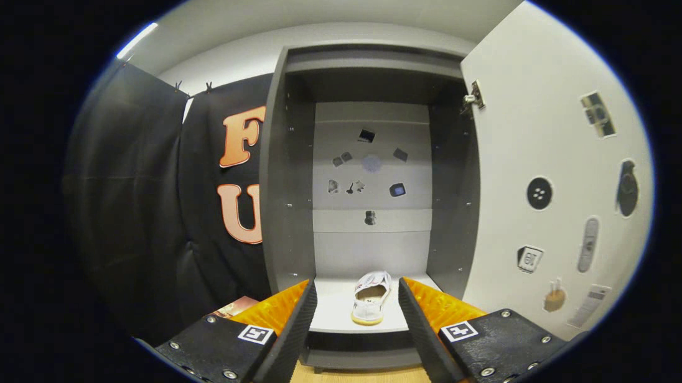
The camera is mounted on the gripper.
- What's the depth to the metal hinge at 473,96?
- 10.2 in
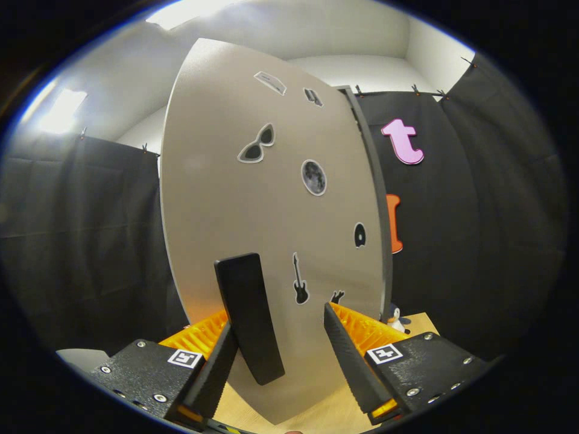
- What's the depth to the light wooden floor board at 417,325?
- 23.4 in
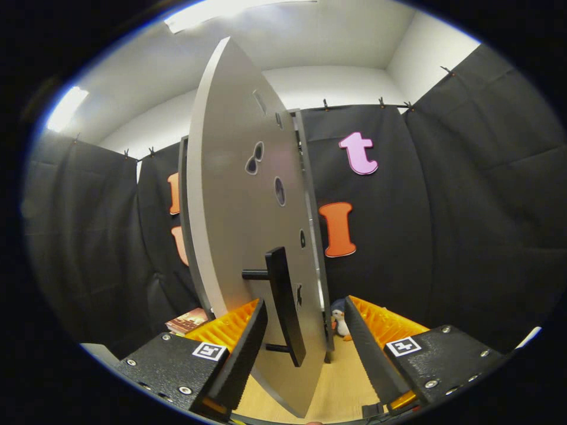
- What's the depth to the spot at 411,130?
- 36.3 in
